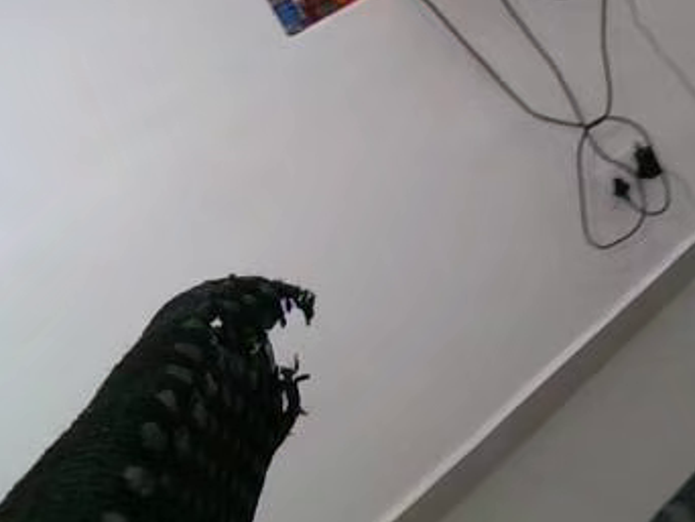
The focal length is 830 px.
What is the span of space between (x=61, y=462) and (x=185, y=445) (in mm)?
10

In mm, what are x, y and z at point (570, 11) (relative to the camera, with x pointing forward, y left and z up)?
(1450, -401, 450)

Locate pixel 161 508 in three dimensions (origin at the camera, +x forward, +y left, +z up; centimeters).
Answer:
(7.4, 1.6, -2.1)

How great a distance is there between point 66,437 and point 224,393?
0.049 ft

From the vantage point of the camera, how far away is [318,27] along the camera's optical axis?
129.7cm

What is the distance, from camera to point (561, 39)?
1.448 metres

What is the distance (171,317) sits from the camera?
93 mm

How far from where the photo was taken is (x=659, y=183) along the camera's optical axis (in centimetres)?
156.2

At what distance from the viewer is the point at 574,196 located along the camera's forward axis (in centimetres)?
149.2

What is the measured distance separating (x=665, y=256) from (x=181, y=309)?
162.8 cm

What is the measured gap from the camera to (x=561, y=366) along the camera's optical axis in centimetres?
150.9

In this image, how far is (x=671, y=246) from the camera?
5.213ft

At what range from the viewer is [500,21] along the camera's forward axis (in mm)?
1403

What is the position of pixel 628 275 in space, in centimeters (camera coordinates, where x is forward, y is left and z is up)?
(155.9, -55.1, -2.8)

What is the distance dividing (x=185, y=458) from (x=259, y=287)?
27 millimetres

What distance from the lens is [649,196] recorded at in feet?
5.098

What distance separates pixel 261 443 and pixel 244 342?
0.011m
